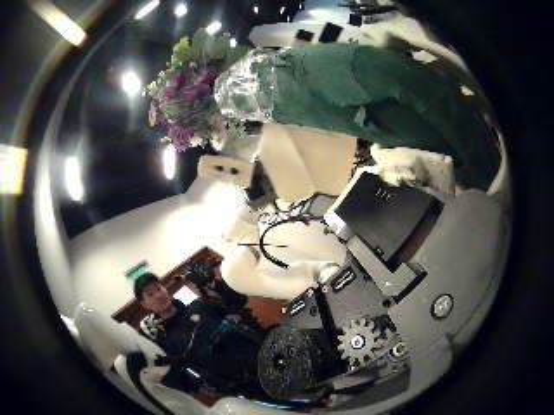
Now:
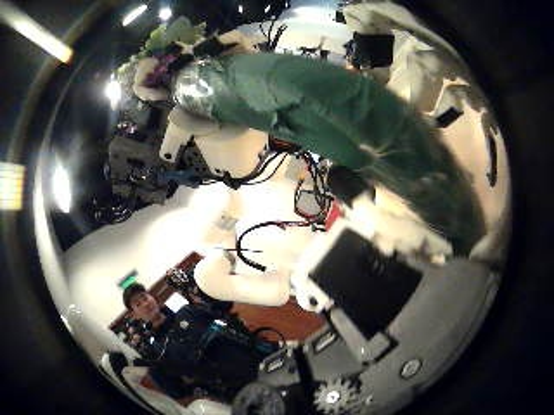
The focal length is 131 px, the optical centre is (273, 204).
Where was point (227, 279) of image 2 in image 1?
[253, 272]
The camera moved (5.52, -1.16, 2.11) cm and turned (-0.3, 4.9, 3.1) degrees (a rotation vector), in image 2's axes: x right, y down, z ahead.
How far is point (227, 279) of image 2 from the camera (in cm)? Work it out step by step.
Match in image 1: (253, 272)
Lens distortion: too large to triangulate
Depth ≈ 33.5 cm
